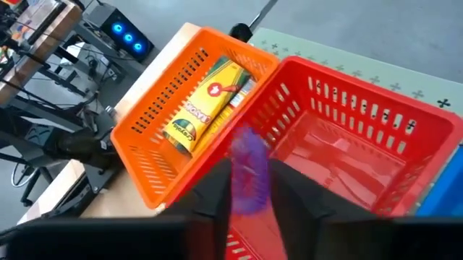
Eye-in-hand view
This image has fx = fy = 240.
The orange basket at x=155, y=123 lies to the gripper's left.
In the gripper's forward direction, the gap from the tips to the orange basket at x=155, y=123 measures 6 inches.
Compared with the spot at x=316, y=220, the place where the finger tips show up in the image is higher.
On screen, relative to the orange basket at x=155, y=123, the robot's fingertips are lower.
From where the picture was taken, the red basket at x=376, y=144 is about 7 inches away.
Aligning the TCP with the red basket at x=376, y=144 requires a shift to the right.
